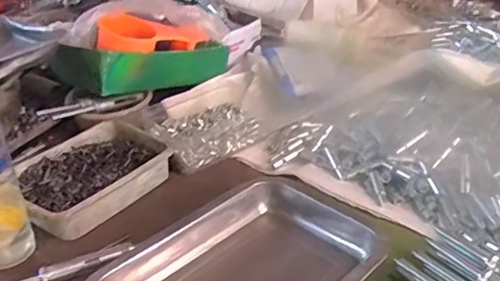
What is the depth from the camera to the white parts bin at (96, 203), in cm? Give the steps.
Edges: (31, 221), (172, 150)
Actual span across the line of sight: about 19.1 cm
Span in pixels = sqrt((172 - 31)^2 + (221 - 150)^2) = 158 px
Focal length: about 500 px
Distance = focal length * actual span / span in pixels = 500 * 19.1 / 158 = 60.4 cm
